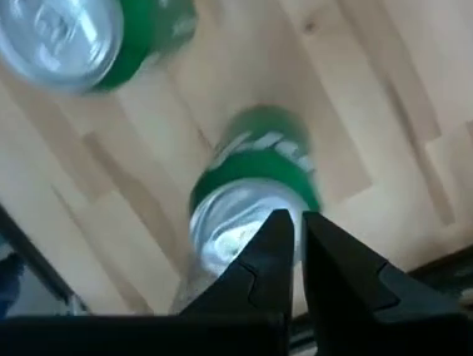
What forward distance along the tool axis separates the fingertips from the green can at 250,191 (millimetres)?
about 67 millimetres
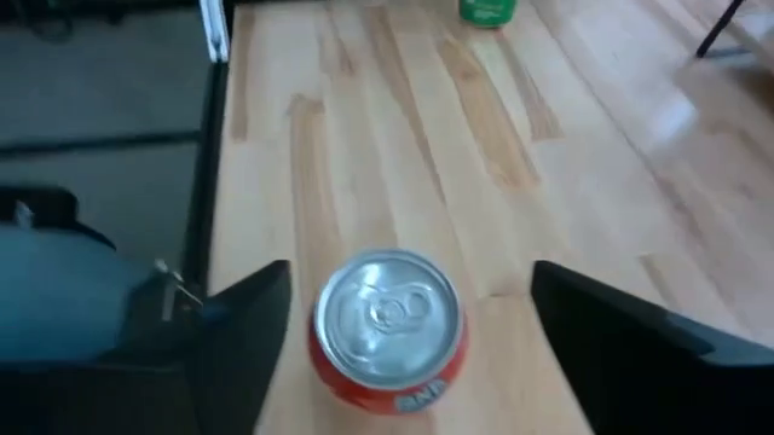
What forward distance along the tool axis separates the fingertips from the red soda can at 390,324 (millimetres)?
about 26 millimetres
